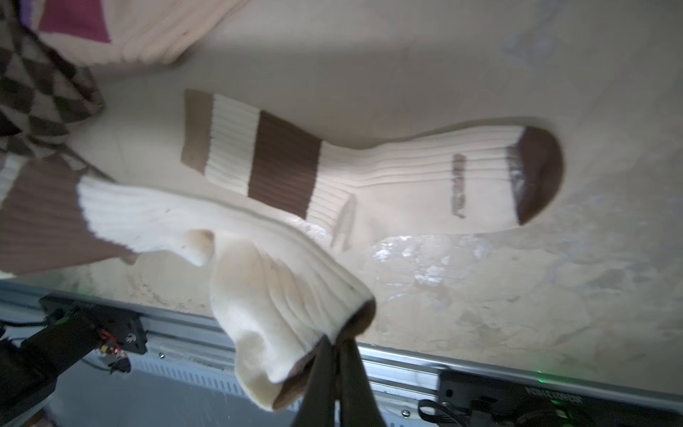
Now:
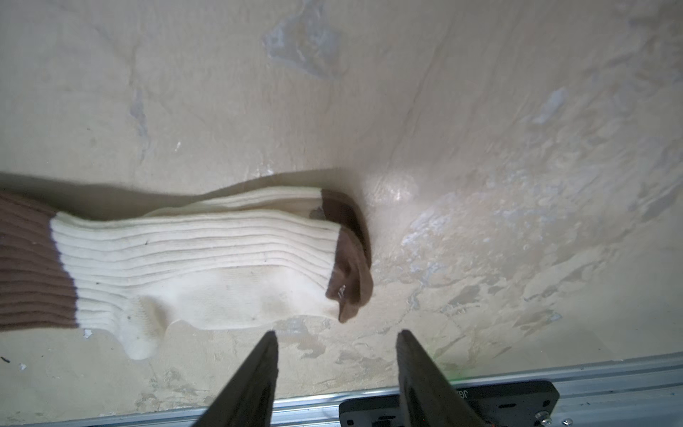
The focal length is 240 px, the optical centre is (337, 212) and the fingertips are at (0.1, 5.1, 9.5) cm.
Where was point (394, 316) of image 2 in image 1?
[528, 285]
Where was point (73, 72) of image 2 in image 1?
[369, 55]
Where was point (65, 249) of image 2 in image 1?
[320, 162]
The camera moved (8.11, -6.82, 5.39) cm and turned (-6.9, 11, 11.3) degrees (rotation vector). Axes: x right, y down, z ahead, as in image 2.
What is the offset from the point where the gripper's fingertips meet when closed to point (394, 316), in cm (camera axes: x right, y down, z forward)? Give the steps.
Match in image 1: (528, 285)
Lens distortion: small
Without the rotation = (528, 285) rotated by (6.9, -11, -11.3) degrees = (466, 219)
Parallax in y = 219 − 316 = -97 px
Pixels from centre = 219 − 212 = 7 px
Depth = (focal length × move down − pixels from centre × move ahead) ÷ parallax = (240 × (-6.82) − 7 × 5.39) ÷ (-97) = (-1636.8 − 37.73) ÷ (-97) = -1674.53 ÷ (-97) = 17.3 cm
Right of the camera ≈ 4.1 cm
Down from the camera ≈ 7.0 cm
From the fingertips = (right, down, depth) − fingertips = (4.1, 7.0, 17.3) − (0.1, 5.1, 9.5) = (4.0, 1.9, 7.8) cm
Between the fingers? no
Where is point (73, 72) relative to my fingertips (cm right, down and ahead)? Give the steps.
Match in image 1: (369, 55)
Lens distortion: small
Without the rotation = (369, 55) rotated by (6.9, -11, -11.3) degrees = (286, 10)
Parallax in x = 286 − 73 = 213 px
Pixels from centre = 286 − 337 = -51 px
Depth = (focal length × move right − pixels from centre × move ahead) ÷ parallax = (240 × 8.11 − (-51) × 5.39) ÷ 213 = (1946.4 − (-274.89)) ÷ 213 = 2221.29 ÷ 213 = 10.4 cm
Right of the camera ≈ -11.5 cm
Down from the camera ≈ -5.7 cm
From the fingertips = (right, down, depth) − fingertips = (-11.5, -5.7, 10.4) − (0.1, 5.1, 9.5) = (-11.6, -10.8, 0.9) cm
Between the fingers? no
